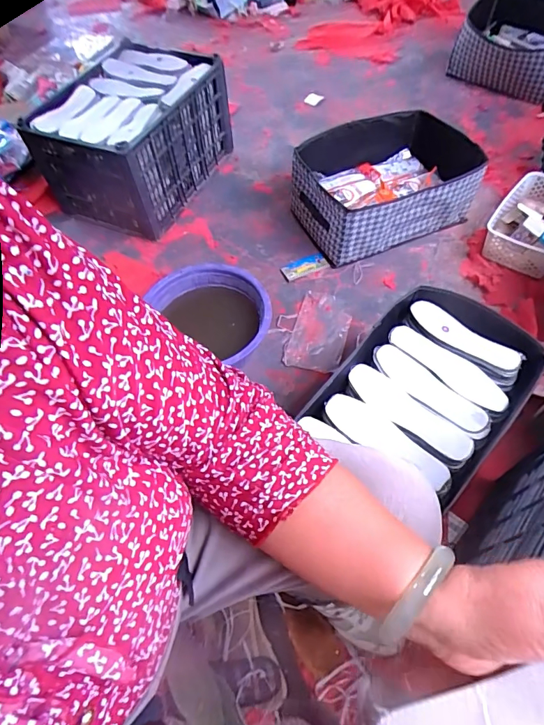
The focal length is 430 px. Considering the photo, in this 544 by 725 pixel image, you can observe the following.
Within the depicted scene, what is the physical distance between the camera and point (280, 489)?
31.4cm

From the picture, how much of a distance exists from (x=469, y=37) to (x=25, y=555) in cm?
194.2

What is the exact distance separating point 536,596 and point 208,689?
626mm

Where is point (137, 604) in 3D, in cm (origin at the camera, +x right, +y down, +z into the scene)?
(-8.5, 15.4, 27.2)

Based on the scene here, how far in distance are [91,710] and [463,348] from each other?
0.783m

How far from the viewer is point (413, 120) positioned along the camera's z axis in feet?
3.945

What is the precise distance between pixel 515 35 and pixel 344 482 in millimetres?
2003

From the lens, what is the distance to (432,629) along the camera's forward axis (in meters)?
0.263

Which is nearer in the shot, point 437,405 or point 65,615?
point 65,615

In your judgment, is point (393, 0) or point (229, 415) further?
point (393, 0)

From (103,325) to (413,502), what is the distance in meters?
0.279

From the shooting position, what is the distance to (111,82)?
132.1 centimetres

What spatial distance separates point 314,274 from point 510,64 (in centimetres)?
105.1

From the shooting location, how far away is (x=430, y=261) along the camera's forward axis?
114.8 centimetres

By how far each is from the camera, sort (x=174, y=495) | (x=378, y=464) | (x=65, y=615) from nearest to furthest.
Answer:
(x=65, y=615) < (x=174, y=495) < (x=378, y=464)

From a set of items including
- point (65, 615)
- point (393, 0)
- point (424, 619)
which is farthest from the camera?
point (393, 0)

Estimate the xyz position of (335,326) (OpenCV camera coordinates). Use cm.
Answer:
(15.2, -8.7, 103.1)

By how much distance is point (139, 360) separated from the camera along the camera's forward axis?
26.1 cm

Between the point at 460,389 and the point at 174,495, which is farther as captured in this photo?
the point at 460,389

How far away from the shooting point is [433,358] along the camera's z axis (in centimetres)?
81.8

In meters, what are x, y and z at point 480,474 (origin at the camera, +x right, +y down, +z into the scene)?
(0.406, 0.218, 0.832)

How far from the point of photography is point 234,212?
4.336 ft

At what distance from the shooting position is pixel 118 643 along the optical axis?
0.263 m
